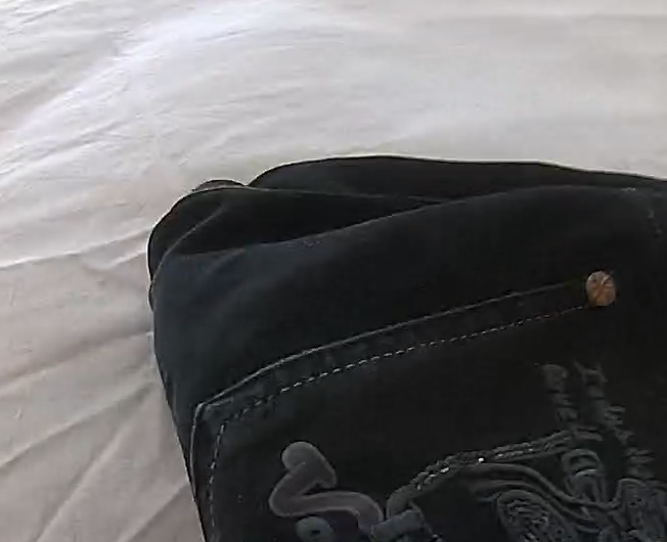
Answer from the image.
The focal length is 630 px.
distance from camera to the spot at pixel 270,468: 135 mm.
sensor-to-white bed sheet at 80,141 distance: 261 mm.
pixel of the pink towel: Pink towel not visible.
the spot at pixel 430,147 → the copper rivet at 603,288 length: 114 mm.
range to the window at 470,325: No window in this image.
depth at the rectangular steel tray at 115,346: Rectangular steel tray not visible.
